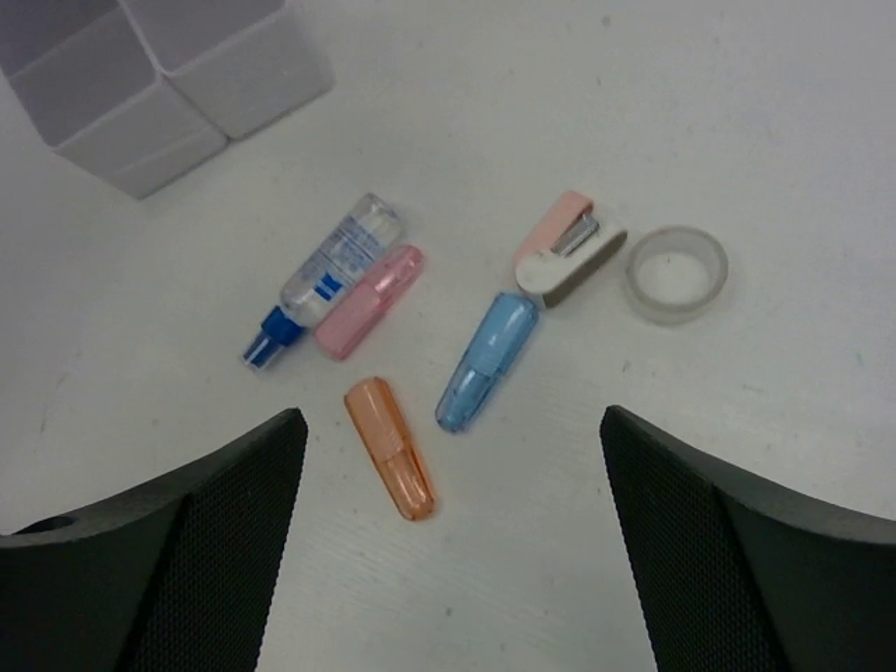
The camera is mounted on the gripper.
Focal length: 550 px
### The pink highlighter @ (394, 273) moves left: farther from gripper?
Yes

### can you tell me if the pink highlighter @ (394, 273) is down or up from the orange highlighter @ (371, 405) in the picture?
up

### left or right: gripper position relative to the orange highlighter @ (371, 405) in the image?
right

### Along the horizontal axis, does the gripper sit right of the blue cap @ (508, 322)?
No

